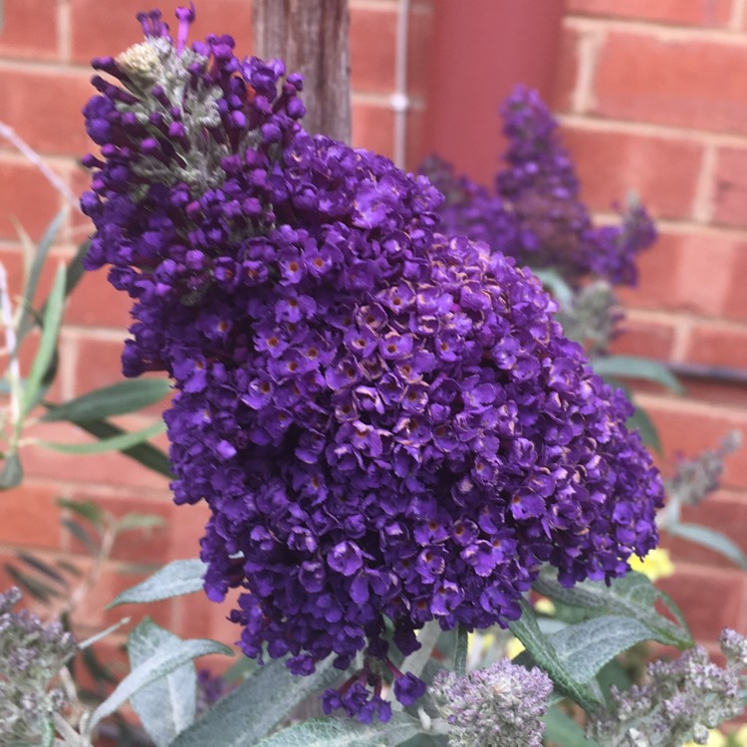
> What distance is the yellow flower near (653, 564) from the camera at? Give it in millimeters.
~478 millimeters
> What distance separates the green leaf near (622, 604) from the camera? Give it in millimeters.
~302 millimeters
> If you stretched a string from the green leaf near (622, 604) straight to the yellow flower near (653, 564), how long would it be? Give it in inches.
~7.2 inches
